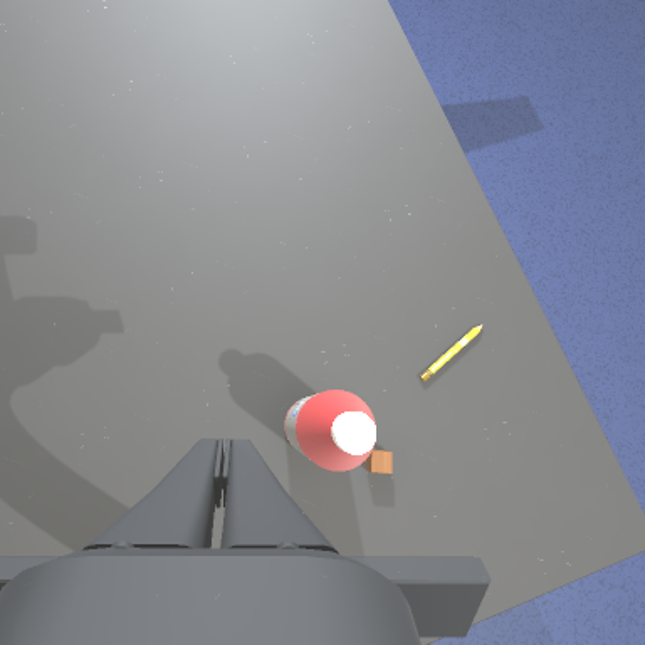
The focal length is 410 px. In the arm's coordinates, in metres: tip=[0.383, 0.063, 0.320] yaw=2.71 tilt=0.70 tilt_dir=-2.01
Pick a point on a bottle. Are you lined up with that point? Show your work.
Bottle: at (319, 429)
Spot straight below the gripper: (244, 425)
Error right in the picture ≈ 0.064 m
Error up in the picture ≈ 0.003 m
Picture right, in the arm's axes = (cos(yaw), sin(yaw)) = (cos(2.71), sin(2.71)) = (-0.908, 0.418)
Picture up, in the arm's axes = (-sin(yaw), cos(yaw)) = (-0.418, -0.908)
Move = error right × picture right + error up × picture up = 0.064 × (-0.908, 0.418) + 0.003 × (-0.418, -0.908) = (-0.059, 0.024) m
Goal = tip + move = (0.383, 0.063) + (-0.059, 0.024) = (0.324, 0.087) m
Distance to move = √((-0.059)² + 0.024²) = 0.064 m
Lined up (within 0.02 m)? 0.064 ≥ 0.02, so no
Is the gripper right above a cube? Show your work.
Cube: at (380, 462)
Spot straight below the gripper: (244, 425)
Error right in the picture ≈ 0.158 m
Error up in the picture ≈ -0.039 m
Picture right, in the arm's axes = (cos(yaw), sin(yaw)) = (cos(2.71), sin(2.71)) = (-0.908, 0.418)
Picture up, in the arm's axes = (-sin(yaw), cos(yaw)) = (-0.418, -0.908)
Move = error right × picture right + error up × picture up = 0.158 × (-0.908, 0.418) + (-0.039) × (-0.418, -0.908) = (-0.127, 0.101) m
Goal = tip + move = (0.383, 0.063) + (-0.127, 0.101) = (0.256, 0.164) m
Distance to move = √((-0.127)² + 0.101²) = 0.162 m
Lined up (within 0.02 m)? 0.162 ≥ 0.02, so no
